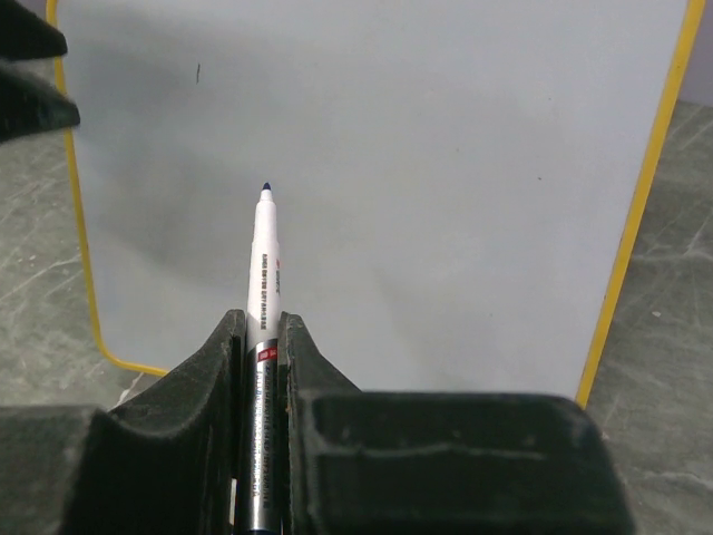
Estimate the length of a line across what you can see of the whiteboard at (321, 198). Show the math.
Real span ≈ 33.8 cm
Edge pixels: (79, 198), (634, 198)
Apparent span = 634 - 79 = 555 px
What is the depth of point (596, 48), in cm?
22.8
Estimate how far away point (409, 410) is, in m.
0.035
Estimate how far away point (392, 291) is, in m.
0.296
